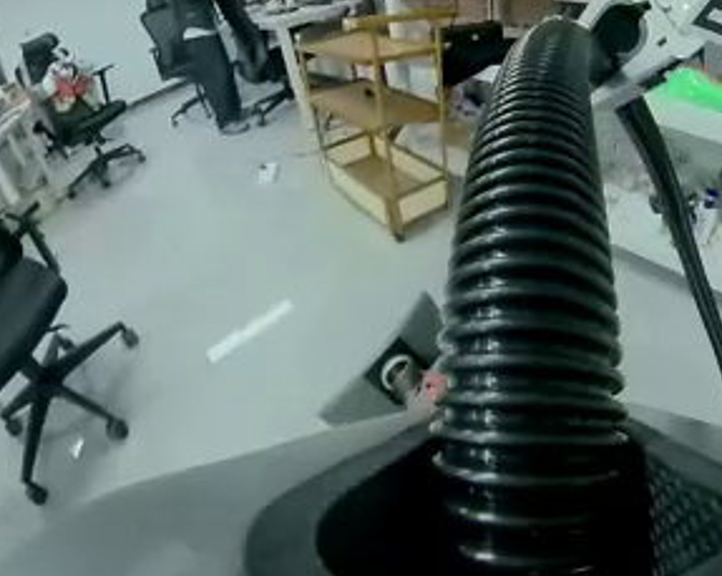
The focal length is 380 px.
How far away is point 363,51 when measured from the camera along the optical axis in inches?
44.50

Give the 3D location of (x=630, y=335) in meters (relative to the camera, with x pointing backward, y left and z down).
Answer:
(-0.909, -0.740, 0.166)

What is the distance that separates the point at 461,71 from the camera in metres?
1.105

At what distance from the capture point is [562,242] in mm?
78

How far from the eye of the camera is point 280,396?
1.161 m

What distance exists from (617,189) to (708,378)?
647 millimetres

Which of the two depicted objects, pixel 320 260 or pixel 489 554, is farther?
pixel 320 260

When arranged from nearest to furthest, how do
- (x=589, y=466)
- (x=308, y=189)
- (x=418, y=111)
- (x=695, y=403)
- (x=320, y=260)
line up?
(x=589, y=466), (x=695, y=403), (x=418, y=111), (x=320, y=260), (x=308, y=189)

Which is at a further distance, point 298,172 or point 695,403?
point 298,172

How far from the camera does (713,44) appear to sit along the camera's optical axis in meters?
0.149

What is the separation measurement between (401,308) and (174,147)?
2667mm

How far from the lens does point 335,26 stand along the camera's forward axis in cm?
218.2

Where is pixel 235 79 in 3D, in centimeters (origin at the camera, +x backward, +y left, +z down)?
(-282.7, 105.8, -152.7)

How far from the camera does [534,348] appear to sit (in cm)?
7.6

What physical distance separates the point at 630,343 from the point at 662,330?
4.63 inches

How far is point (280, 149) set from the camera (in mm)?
2408

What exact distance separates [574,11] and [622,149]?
556 mm

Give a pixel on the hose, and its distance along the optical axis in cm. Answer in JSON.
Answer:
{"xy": [529, 333], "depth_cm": 7.7}
